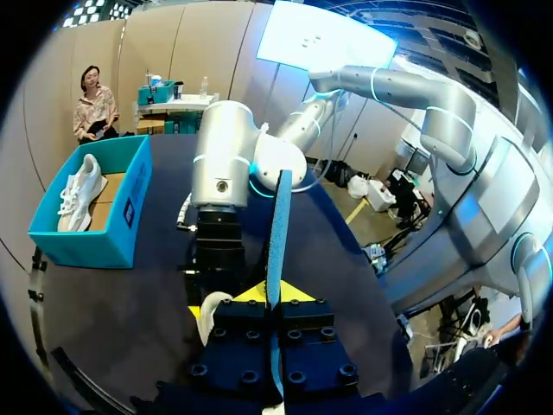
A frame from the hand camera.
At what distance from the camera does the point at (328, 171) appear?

The estimated depth of the point at (328, 171) from the camera is 2332mm.

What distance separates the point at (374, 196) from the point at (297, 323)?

In the real scene, the point at (374, 196) and the point at (297, 323) are separated by 2471mm, point to point.

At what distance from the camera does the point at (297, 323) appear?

Relative to the camera, the point at (297, 323) sits at a depth of 74mm.

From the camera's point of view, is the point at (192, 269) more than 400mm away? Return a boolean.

False

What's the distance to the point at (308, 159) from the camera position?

From the lens, the point at (308, 159) is about 2420mm away.

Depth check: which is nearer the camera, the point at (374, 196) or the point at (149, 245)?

Of the two, the point at (374, 196) and the point at (149, 245), the one nearest the camera is the point at (149, 245).

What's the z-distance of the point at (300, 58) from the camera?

The distance from the camera to the point at (300, 58) is 1073mm.

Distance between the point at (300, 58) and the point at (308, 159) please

Measured point to point, the point at (300, 58) and the point at (308, 159) are 1465mm apart.

